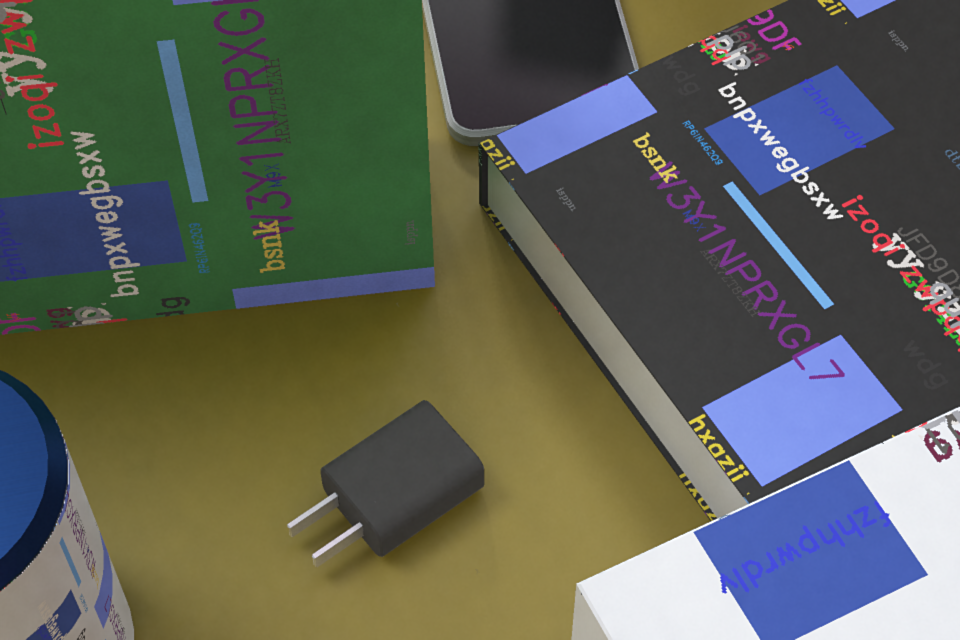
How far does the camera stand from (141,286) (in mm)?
593

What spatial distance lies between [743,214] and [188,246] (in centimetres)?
17.4

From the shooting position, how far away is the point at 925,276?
0.576 metres

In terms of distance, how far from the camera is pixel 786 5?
638 millimetres

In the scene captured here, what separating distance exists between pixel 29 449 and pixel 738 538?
0.180 meters

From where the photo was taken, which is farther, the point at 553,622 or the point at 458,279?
the point at 458,279

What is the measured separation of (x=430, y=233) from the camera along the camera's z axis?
59.0 cm

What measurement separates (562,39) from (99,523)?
237 millimetres

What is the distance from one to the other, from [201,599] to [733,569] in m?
0.168

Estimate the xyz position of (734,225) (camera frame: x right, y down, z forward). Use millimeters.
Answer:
(80, -30, 587)

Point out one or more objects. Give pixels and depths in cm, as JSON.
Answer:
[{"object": "charger", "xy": [396, 482], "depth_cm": 55.6}]

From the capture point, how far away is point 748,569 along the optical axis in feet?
1.565

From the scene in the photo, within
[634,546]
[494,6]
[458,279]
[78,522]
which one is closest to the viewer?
[78,522]

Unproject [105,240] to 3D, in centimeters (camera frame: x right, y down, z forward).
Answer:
(-11.5, -2.4, 57.1)

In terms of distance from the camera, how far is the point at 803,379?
55.5cm

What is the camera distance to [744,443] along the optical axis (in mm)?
544

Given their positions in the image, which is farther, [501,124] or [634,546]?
[501,124]

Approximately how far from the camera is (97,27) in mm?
493
